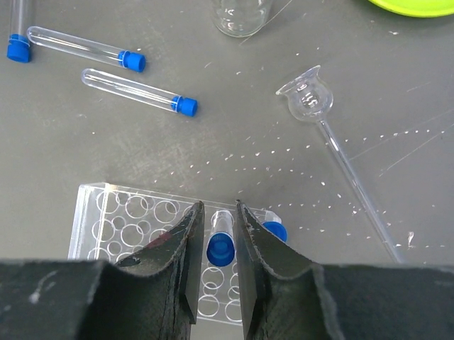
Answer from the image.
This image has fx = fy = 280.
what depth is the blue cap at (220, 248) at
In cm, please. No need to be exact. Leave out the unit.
12
